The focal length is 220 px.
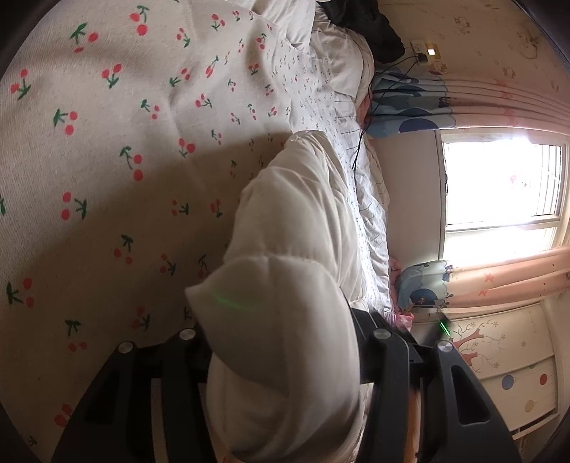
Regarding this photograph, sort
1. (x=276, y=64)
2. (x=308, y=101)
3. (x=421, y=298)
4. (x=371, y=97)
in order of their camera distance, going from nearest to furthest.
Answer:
(x=276, y=64)
(x=308, y=101)
(x=371, y=97)
(x=421, y=298)

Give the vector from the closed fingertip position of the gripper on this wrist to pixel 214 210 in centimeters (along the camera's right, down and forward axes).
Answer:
(-4.7, -5.3, 0.9)

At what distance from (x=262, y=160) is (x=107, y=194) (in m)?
0.16

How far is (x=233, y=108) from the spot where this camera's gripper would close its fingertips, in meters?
0.16

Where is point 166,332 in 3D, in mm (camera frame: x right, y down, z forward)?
(-62, 49, 93)

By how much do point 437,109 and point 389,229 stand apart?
2.617 feet

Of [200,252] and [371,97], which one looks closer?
[200,252]

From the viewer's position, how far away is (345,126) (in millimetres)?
623

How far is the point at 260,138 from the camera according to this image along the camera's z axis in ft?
0.67

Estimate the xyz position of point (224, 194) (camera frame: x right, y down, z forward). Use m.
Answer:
(-0.044, -0.031, 0.150)

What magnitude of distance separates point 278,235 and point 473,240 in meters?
1.76

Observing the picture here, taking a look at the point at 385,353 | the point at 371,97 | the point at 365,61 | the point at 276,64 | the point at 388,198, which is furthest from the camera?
the point at 388,198

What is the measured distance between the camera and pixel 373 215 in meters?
0.83

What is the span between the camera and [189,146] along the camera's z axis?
119 millimetres

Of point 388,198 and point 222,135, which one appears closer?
point 222,135

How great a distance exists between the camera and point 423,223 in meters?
1.18

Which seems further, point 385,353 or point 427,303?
point 427,303

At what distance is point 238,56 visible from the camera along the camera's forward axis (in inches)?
5.53

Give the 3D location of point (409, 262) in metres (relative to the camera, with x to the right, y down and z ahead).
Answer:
(0.880, 0.173, 1.373)

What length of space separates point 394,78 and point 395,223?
85.3 cm

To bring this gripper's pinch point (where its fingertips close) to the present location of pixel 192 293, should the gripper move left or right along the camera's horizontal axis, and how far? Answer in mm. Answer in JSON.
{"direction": "left", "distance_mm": 36}

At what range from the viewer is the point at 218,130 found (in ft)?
0.48

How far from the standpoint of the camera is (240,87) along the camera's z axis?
0.17 meters

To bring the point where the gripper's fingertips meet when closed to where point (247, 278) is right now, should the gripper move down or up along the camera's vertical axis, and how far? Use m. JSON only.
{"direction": "up", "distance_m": 0.021}

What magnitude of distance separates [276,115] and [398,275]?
58.57 inches

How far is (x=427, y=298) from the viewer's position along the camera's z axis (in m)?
1.33

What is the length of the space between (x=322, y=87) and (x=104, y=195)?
1.948 ft
